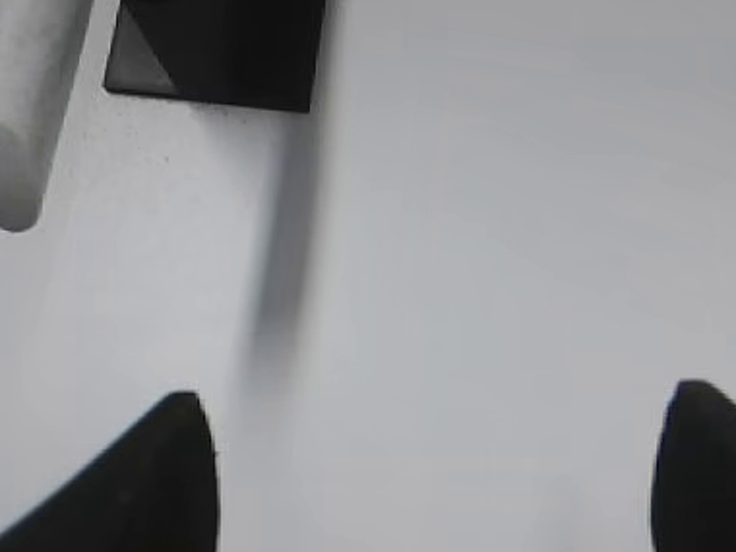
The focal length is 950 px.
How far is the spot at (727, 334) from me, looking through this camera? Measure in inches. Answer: 12.9
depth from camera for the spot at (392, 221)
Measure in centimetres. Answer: 34.8
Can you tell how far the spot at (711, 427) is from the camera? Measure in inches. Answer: 4.0
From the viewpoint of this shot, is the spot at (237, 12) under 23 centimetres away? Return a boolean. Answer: false
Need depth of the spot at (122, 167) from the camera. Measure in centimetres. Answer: 36.1
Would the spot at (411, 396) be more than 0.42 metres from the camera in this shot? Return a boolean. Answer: false
